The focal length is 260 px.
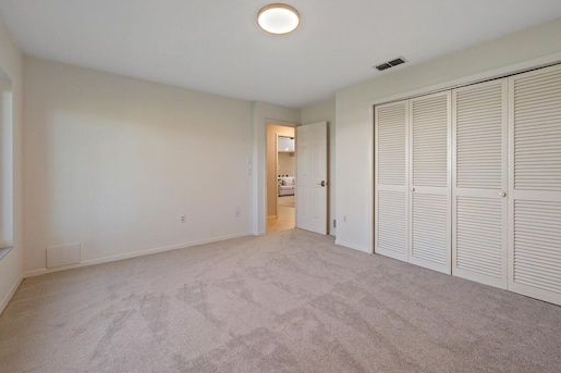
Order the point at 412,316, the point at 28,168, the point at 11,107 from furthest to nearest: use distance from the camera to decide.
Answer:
the point at 28,168 → the point at 11,107 → the point at 412,316

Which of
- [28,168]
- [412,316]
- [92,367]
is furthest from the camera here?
[28,168]

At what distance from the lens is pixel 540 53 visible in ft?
6.95

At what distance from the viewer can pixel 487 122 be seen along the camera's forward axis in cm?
251

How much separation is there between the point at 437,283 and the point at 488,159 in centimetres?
136

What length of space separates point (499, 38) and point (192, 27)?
113 inches

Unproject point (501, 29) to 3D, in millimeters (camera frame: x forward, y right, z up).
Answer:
(2188, 1986, 1410)

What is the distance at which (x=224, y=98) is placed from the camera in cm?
432

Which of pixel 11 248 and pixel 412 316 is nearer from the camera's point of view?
pixel 412 316

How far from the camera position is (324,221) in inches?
187

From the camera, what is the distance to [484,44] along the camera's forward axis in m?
2.44

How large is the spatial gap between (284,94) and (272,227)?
105 inches

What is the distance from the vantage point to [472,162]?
8.63 feet

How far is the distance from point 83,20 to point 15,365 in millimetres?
2515

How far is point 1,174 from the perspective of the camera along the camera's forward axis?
7.93ft

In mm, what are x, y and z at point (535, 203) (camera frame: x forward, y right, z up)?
(2248, 2295, -152)

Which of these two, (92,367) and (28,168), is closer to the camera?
(92,367)

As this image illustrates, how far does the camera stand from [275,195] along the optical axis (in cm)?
642

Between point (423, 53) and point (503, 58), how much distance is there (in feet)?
2.32

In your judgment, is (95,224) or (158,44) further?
(95,224)

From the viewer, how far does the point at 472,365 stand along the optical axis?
1.54 m

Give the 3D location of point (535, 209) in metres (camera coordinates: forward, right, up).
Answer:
(2.25, 2.30, -0.20)

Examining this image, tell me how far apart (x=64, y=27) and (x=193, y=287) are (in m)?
2.64
